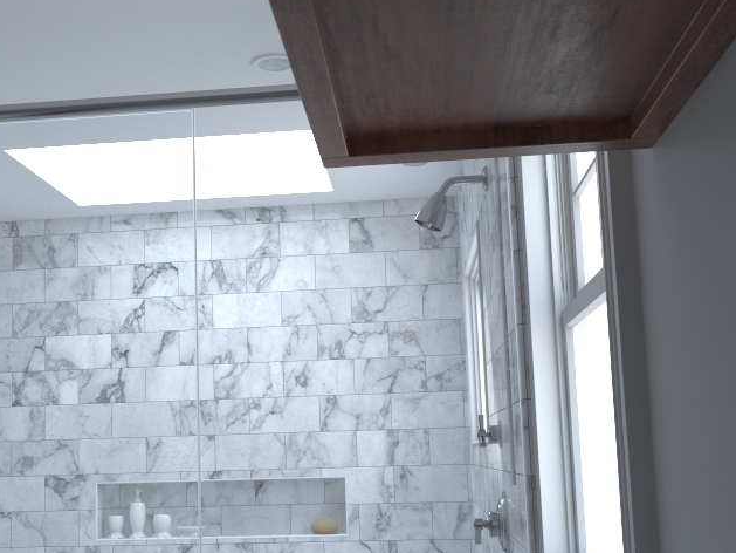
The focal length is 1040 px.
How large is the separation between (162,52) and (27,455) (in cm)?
413

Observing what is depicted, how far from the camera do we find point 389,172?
294 inches

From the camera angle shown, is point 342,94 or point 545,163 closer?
point 342,94

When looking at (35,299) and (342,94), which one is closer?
(342,94)

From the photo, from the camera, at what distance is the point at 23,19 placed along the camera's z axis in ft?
8.86

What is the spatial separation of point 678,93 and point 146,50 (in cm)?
222

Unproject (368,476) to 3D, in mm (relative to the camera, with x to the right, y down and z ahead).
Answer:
(0, 1259, 6517)

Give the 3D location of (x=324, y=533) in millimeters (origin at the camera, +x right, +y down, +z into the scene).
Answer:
(-262, 1563, 6251)

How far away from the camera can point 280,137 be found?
25.4ft

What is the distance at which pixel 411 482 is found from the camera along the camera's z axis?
6.57m

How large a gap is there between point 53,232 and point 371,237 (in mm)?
2294

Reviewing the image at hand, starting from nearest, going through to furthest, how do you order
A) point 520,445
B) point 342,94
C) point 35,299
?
point 342,94 < point 520,445 < point 35,299

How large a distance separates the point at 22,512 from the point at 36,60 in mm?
3969

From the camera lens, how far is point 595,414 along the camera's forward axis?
3375 mm

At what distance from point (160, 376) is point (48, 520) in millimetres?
1165

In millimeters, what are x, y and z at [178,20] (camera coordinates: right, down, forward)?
(-505, -680, 2764)

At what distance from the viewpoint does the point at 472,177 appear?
253 inches

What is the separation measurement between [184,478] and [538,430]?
453cm

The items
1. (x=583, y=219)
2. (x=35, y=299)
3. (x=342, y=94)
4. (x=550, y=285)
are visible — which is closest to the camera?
(x=342, y=94)

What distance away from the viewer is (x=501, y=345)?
5.67 metres

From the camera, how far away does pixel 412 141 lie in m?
1.13

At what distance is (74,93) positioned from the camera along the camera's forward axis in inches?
128
